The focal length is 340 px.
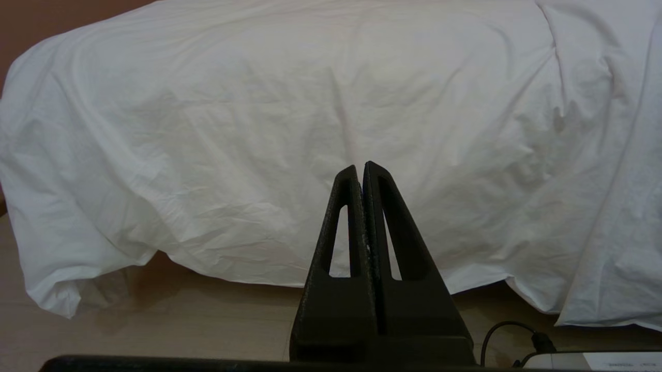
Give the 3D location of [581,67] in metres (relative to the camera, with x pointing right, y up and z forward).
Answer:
(0.329, 0.163, 0.443)

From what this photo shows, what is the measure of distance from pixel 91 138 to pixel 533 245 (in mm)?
724

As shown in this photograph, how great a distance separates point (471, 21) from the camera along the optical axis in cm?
51.6

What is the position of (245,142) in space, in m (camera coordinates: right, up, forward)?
(-0.134, 0.075, 0.528)

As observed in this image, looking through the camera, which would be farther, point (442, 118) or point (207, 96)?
point (207, 96)

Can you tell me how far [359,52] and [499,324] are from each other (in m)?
0.643

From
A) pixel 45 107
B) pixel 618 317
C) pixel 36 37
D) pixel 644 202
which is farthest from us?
pixel 36 37

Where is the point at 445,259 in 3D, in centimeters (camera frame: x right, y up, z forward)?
(19.1, -11.6, 56.8)

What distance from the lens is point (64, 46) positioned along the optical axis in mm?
594

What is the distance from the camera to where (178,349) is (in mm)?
780

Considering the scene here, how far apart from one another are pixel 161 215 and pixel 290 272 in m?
0.237

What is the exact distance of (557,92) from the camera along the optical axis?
1.471ft

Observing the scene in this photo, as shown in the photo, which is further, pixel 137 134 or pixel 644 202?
pixel 137 134

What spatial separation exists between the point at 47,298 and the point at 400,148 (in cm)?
65.2

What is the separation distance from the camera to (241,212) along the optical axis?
0.543 m

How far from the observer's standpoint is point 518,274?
57.1 centimetres

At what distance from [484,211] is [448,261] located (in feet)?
0.379

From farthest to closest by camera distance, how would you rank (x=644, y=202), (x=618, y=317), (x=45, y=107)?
(x=45, y=107)
(x=618, y=317)
(x=644, y=202)

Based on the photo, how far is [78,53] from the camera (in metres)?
0.580

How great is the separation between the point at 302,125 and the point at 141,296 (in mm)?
716

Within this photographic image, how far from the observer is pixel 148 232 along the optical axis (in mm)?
584

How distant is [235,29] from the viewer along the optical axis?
0.597 meters
